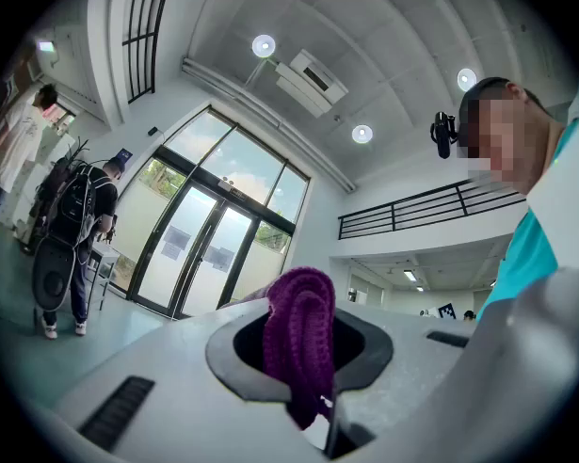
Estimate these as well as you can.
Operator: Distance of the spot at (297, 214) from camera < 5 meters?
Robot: Yes.
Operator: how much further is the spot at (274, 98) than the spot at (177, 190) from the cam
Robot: by 0.88 meters
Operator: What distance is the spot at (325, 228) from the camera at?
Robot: About 3.98 meters.
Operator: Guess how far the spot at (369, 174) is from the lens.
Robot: I'd estimate 4.03 meters.
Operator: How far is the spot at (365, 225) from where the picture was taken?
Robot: Roughly 3.58 meters from the viewpoint.
